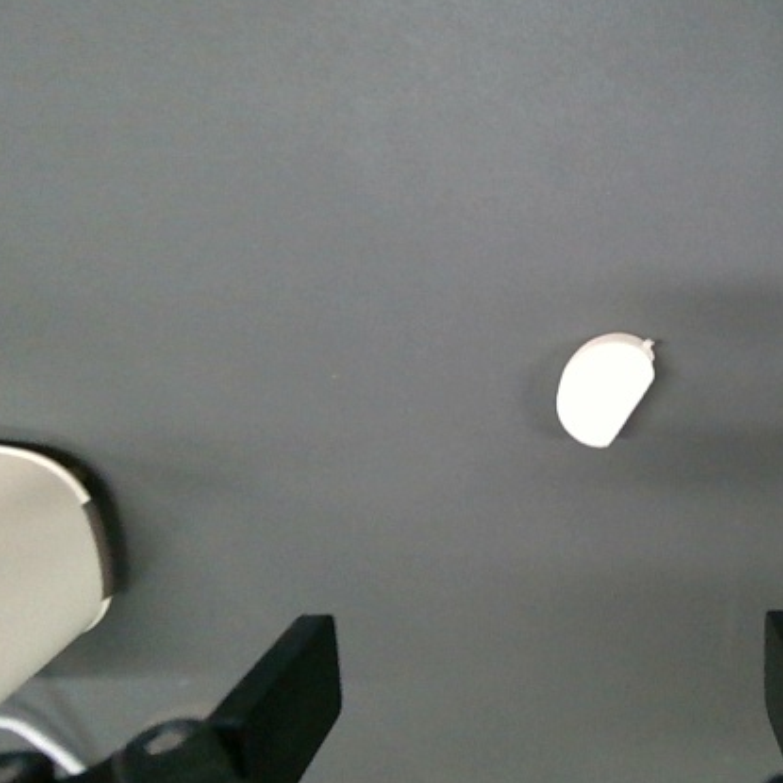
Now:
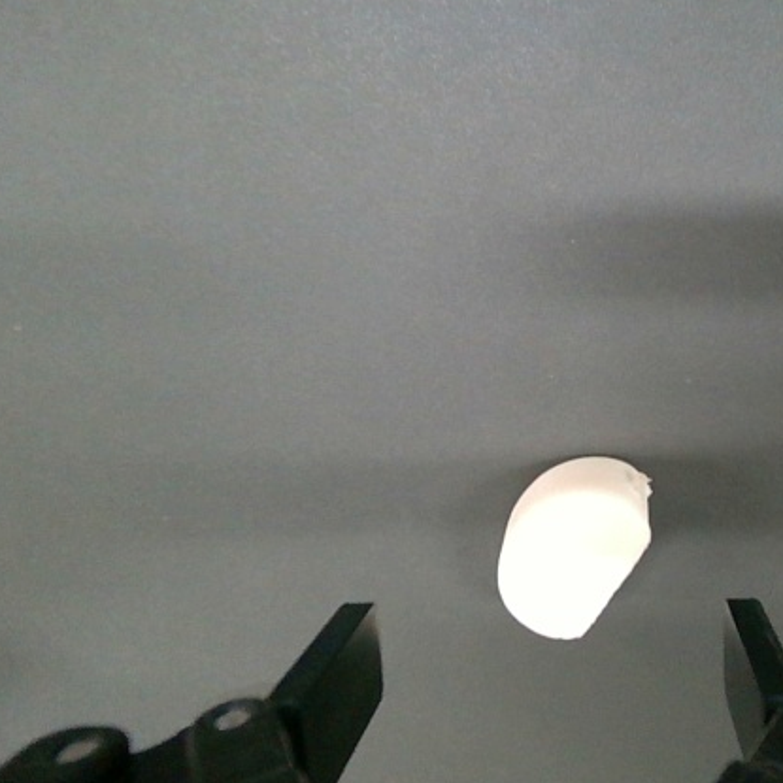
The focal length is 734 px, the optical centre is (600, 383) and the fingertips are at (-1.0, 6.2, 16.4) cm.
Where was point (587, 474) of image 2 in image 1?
[617, 338]
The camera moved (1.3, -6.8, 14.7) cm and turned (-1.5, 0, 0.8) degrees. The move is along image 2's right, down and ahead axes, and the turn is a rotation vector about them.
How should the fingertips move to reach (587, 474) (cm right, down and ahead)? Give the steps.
Match in image 1: (617, 338)
Lens distortion: small
Without the rotation = (617, 338) rotated by (1.5, 0, -0.8) degrees = (616, 318)
Disparity in y = 318 − 474 = -156 px
Pixels from centre = 318 − 383 = -65 px
Depth = (focal length × move down − pixels from centre × move ahead) ÷ disparity = (734 × (-6.8) − (-65) × 14.7) ÷ (-156) = (-4991.2 − (-955.5)) ÷ (-156) = -4035.7 ÷ (-156) = 25.9 cm
Right of the camera = (x − centre x) × depth ÷ focal length = (587 − 600) × 25.9 ÷ 734 = -0.5 cm
Down from the camera = (y − centre y) × depth ÷ focal length = (474 − 383) × 25.9 ÷ 734 = 3.2 cm
Offset = (right, down, depth) − fingertips = (-0.5, 3.2, 25.9) − (-1.0, 6.2, 16.4) = (0.5, -3.0, 9.5) cm
Between the fingers? no
